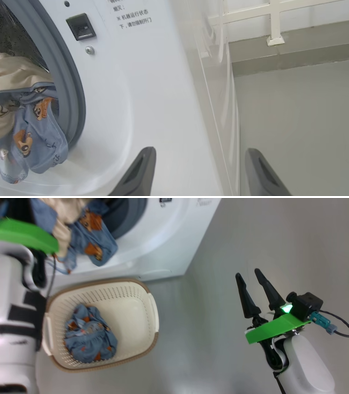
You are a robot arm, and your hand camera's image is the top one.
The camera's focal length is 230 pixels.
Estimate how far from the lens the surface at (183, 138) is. Approximately 247 millimeters.
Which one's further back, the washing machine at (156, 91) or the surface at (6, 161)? I'd go with the surface at (6, 161).
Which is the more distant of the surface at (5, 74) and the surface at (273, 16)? The surface at (273, 16) is further away.
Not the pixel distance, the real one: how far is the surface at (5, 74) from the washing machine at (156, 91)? I get 218 millimeters.
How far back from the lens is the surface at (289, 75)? Around 850 millimeters.
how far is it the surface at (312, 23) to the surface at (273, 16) The distance is about 238 millimeters.
